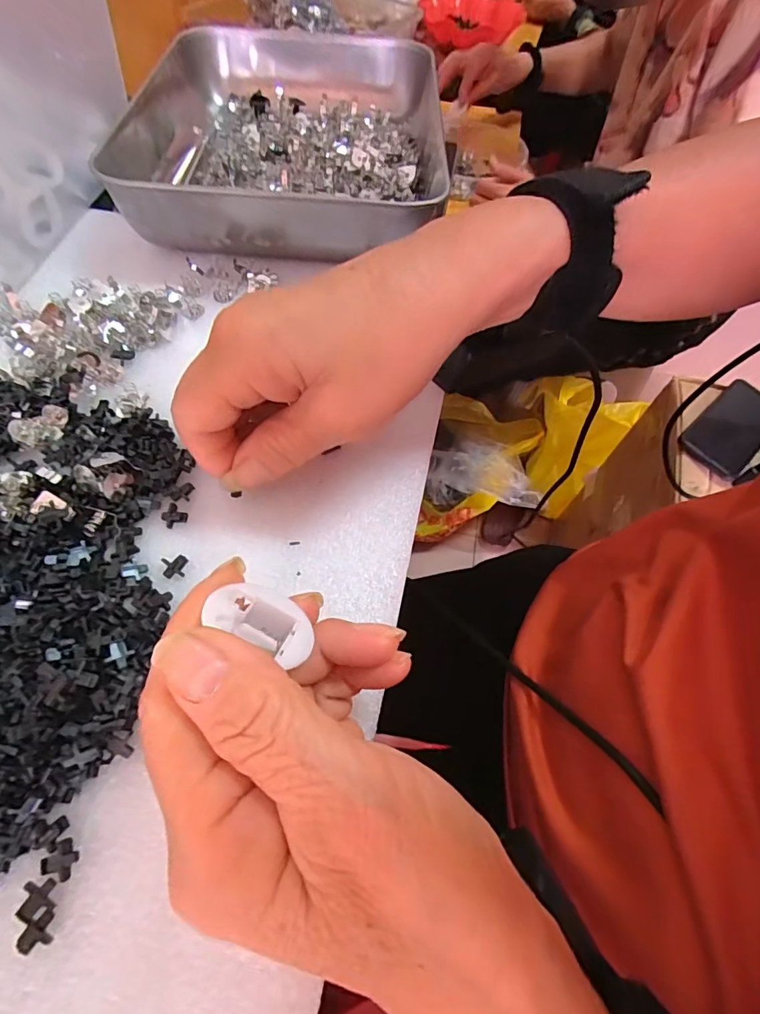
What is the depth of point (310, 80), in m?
0.311
